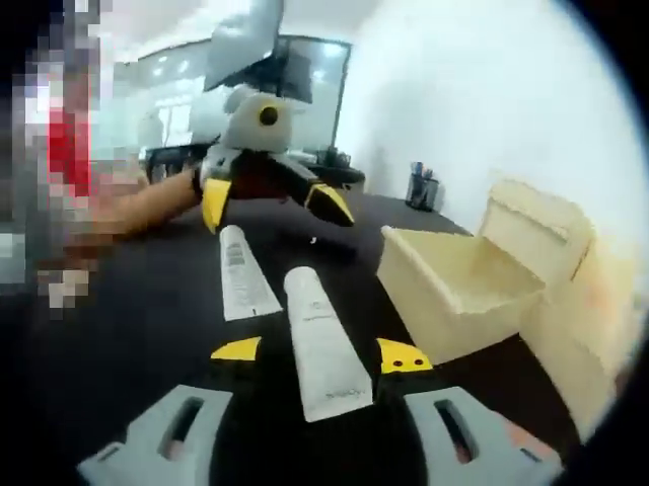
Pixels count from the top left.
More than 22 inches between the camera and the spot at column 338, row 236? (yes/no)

No

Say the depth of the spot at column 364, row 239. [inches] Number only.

12.4

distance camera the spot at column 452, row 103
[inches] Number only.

18.6

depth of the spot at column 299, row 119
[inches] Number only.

84.0

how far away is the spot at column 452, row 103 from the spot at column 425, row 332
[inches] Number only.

27.3

